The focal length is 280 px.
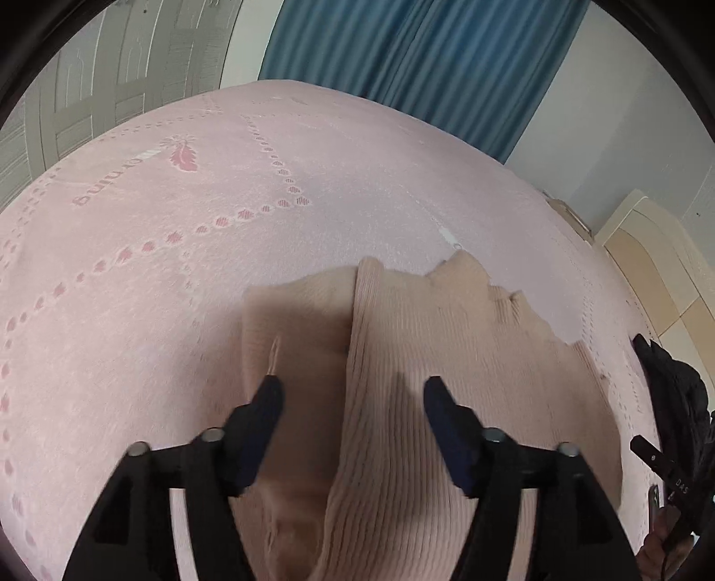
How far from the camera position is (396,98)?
1.458 metres

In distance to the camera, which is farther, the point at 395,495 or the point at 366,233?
the point at 366,233

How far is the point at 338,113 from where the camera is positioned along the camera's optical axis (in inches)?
25.12

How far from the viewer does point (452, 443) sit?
0.269 feet

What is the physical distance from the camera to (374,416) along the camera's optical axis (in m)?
0.146

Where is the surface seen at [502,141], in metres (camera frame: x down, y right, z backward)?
(-1.265, 1.123, -1.548)

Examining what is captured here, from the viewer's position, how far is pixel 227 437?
7.3 centimetres

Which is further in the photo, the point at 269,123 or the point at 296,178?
the point at 269,123

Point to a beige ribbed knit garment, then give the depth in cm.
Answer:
(447, 358), 20.8 cm

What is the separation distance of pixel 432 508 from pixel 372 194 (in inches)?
14.04

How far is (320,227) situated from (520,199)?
817 mm

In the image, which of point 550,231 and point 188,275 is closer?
point 188,275

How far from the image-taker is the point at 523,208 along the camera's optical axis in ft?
2.234

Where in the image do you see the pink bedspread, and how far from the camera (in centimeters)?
(224, 179), 27.7 centimeters

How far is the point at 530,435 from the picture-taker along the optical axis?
186 mm

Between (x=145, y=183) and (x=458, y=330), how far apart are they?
0.379 metres

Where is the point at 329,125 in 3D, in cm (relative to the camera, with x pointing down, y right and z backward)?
(-41.9, -5.2, -52.3)

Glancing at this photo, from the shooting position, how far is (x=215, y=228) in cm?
22.5

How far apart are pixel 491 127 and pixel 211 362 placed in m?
2.206
